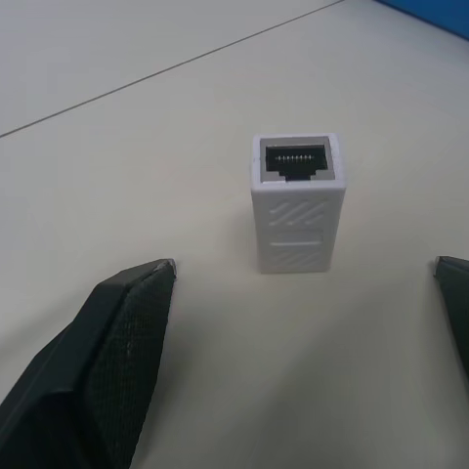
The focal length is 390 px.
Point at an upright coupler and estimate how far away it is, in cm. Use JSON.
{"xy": [296, 204], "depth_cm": 9.0}
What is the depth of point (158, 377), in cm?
9.2
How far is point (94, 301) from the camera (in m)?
0.069
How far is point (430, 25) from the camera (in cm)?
20.2
